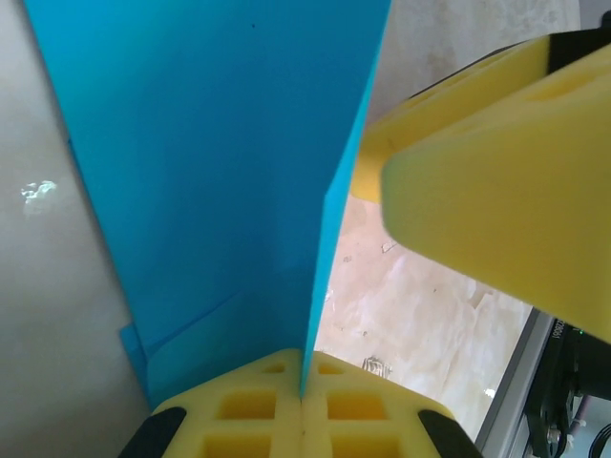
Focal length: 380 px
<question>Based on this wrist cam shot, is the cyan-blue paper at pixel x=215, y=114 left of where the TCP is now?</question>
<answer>yes</answer>
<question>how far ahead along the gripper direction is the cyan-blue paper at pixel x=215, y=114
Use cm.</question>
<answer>around 2 cm</answer>
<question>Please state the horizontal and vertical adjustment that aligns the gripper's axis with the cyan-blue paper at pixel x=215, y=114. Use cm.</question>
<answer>left: 2 cm, up: 6 cm</answer>
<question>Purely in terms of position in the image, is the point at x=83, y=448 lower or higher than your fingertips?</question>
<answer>lower</answer>
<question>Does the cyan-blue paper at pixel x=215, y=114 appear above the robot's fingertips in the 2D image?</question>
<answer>yes</answer>
